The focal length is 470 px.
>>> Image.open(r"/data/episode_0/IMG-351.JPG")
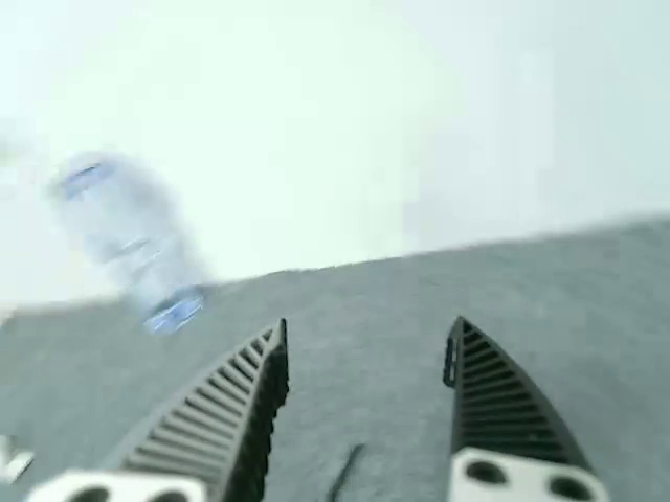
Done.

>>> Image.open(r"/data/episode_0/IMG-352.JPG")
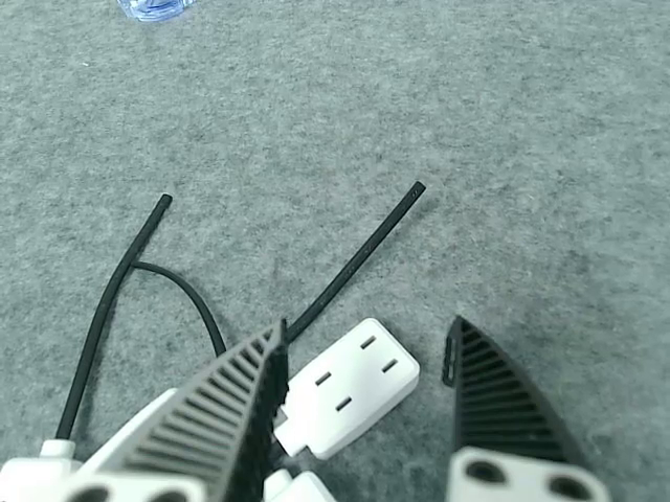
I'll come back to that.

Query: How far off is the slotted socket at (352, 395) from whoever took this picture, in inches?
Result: 6.8
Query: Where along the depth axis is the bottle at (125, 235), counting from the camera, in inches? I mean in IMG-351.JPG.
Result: 19.9
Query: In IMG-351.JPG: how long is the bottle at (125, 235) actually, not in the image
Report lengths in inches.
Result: 8.4
